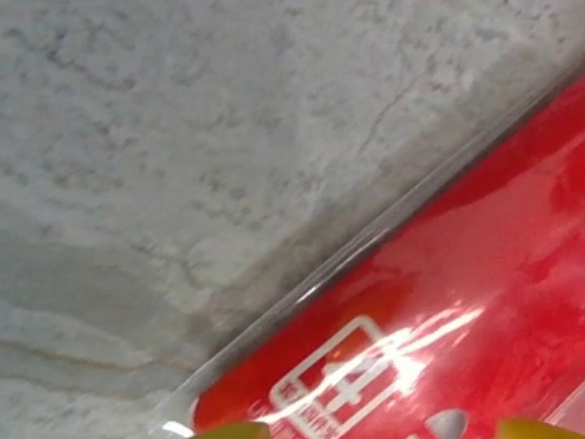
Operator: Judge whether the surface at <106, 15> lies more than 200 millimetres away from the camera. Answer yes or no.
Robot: no
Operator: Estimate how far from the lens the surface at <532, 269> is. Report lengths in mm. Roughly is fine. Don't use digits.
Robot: one hundred eighteen millimetres
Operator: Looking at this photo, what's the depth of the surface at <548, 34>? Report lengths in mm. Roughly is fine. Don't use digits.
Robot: one hundred seventeen millimetres
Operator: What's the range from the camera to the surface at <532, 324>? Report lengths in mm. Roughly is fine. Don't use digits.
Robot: one hundred twenty-one millimetres
